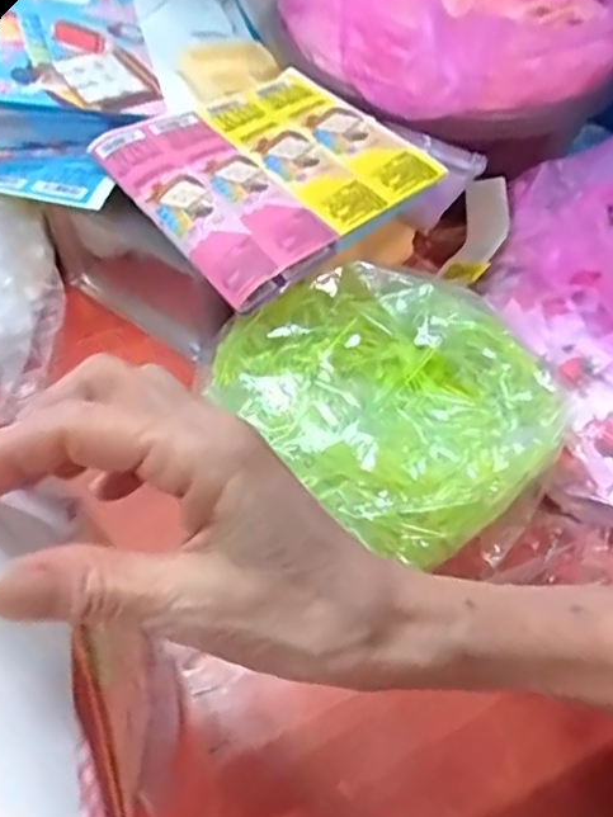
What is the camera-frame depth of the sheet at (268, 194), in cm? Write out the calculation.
Opposite edges: (91, 151), (445, 174)
Real size parallel to the image plane ≈ 23.0 cm
Size in pixels = √((445 - 91)² + (174 - 151)²) = 355 px
Focal length ≈ 730 px
Distance = focal length × real size / size in pixels = 730 × 23.0 / 355 = 47.3 cm
